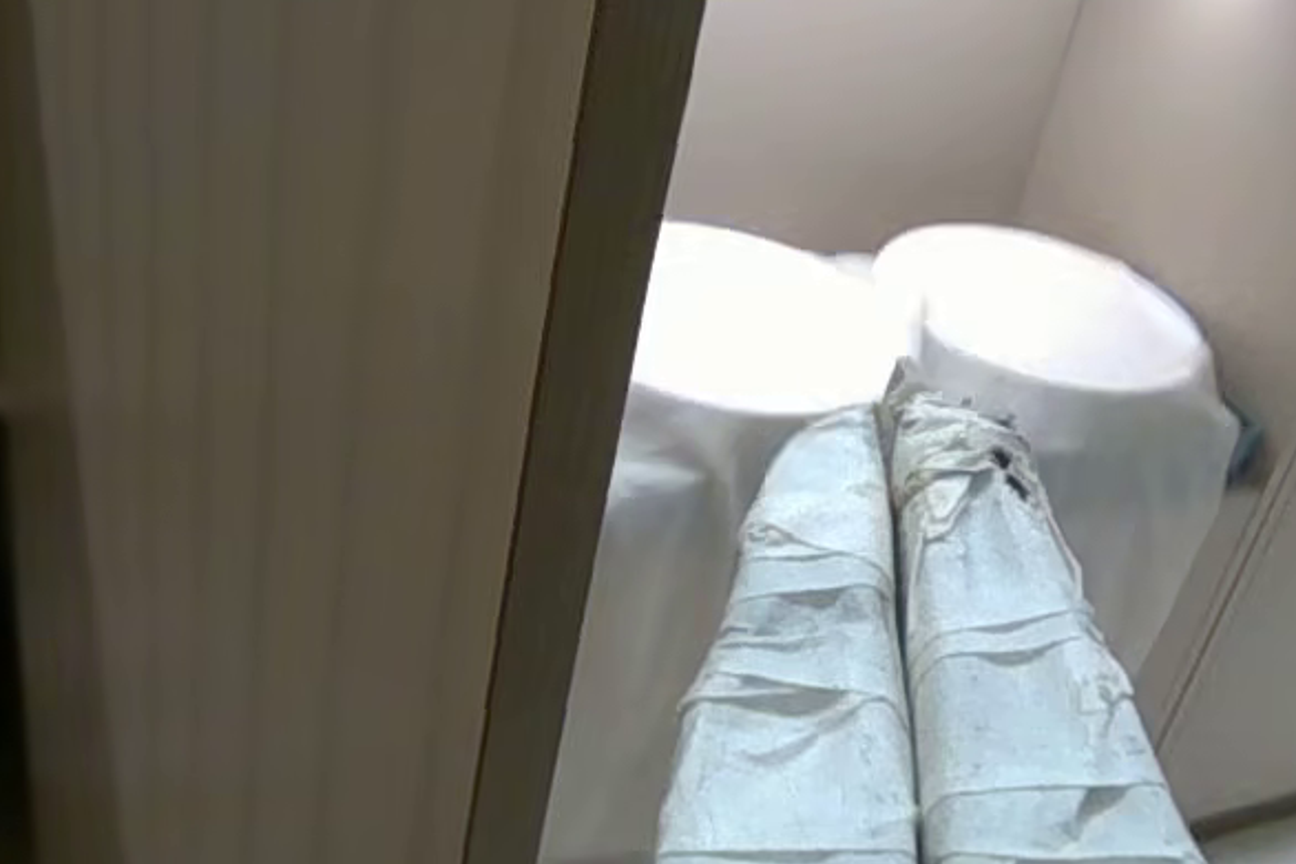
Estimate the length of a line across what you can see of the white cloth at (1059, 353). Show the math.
Real span ≈ 30.4 cm
Opposite edges: (971, 226), (1197, 551)
Apparent span = √((1197 − 971)² + (551 − 226)²) = 396 px
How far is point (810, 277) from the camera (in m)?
0.975
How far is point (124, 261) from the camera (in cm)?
40.4
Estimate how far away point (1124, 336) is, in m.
1.020
